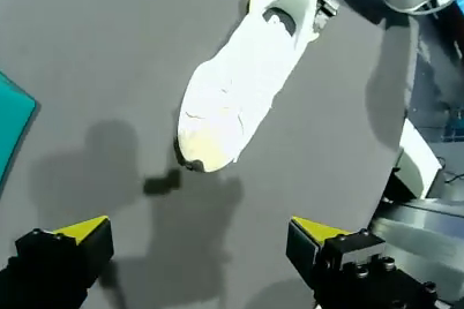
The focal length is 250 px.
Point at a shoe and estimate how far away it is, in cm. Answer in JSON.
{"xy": [237, 83], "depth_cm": 27.9}
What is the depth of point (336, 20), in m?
0.403
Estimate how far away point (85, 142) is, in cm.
32.0
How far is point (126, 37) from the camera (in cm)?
33.7
